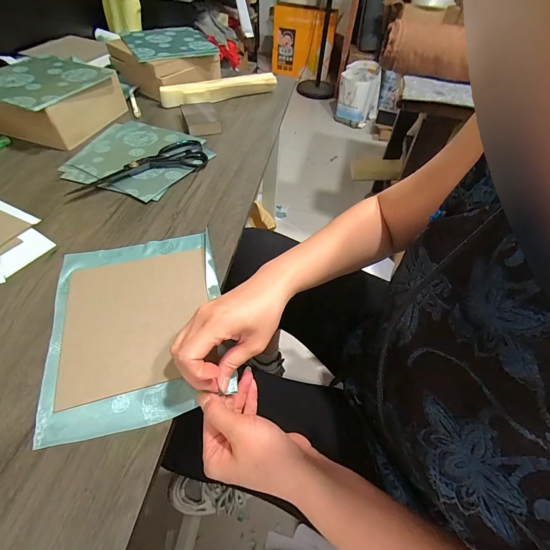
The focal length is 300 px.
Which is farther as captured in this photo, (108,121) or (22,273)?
(108,121)

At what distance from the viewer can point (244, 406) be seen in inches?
12.84

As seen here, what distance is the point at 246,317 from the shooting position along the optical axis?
0.280m

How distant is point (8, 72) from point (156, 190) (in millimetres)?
398

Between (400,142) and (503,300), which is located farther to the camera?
(400,142)

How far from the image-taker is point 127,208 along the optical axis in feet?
1.578

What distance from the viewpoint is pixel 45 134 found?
55.7 cm

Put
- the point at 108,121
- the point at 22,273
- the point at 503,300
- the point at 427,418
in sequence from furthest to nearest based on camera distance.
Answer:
1. the point at 108,121
2. the point at 22,273
3. the point at 427,418
4. the point at 503,300

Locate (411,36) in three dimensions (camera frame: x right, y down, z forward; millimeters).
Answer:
(382, -666, 833)

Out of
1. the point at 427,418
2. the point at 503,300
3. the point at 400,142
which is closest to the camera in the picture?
the point at 503,300

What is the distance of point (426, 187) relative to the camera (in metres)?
0.330

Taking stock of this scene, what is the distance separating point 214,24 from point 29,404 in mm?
1735

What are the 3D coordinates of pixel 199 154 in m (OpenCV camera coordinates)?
(-0.141, -0.226, 0.565)

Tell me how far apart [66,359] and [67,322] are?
0.162ft

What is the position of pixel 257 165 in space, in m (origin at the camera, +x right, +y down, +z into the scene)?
(-0.033, -0.212, 0.578)

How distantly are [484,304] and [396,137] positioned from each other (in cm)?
156.2

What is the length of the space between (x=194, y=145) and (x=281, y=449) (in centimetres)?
54.1

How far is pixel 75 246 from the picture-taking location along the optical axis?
428 mm

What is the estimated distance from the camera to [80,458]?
27.3 centimetres

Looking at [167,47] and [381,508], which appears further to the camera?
[167,47]

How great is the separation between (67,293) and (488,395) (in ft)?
1.466

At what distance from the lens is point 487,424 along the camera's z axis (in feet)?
0.655

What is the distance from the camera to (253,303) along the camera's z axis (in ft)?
0.962
